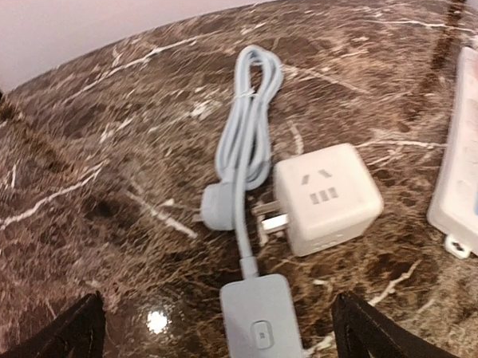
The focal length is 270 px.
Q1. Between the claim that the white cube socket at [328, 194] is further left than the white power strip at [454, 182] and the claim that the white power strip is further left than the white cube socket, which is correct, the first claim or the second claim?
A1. The first claim.

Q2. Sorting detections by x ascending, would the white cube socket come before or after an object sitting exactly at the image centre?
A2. After.

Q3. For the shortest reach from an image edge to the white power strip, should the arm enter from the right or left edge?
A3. Right.

